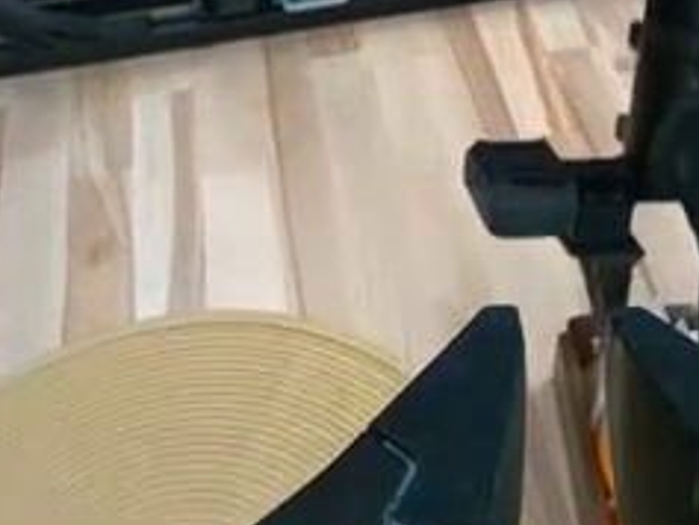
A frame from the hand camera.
For point (63, 387) and point (670, 101), which is farther from the camera?

point (63, 387)

Which is nearer to the camera, would you say: point (682, 193) or point (361, 491)?

point (361, 491)

Depth of point (320, 334) from the viewer? Measure in centimeters. Roughly is fine.

59

I want to know how far point (405, 145) is from the camera. Measure in centimeters. Roughly is fine.

67

Straight-line distance, point (361, 491) to point (63, 387)? Measure in centimeters. Roughly is fine.

54

Roughly how far is point (455, 322) from point (682, 193) in the actual scene? Measure in centimeters. Roughly is fine.

25

What's the range from the camera to point (455, 322)? Measure in centimeters. Roughly is fine.

58

